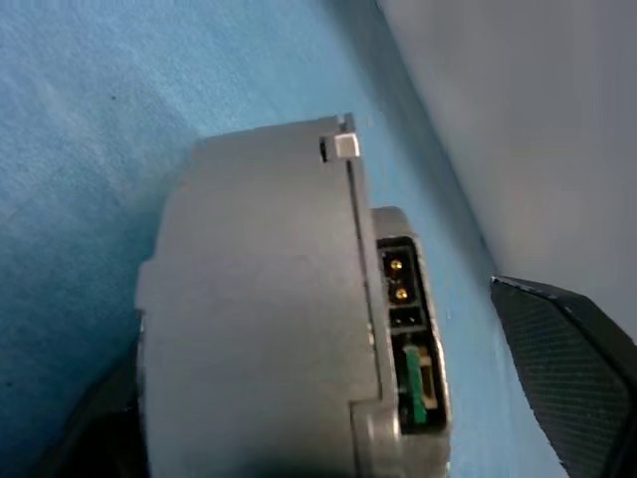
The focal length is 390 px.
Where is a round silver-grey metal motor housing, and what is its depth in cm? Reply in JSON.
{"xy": [270, 319], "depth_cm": 6.0}
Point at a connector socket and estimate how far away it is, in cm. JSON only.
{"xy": [403, 289], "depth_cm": 7.5}
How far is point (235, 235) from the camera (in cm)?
6.4
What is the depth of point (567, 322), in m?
0.071
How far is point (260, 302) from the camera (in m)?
0.061
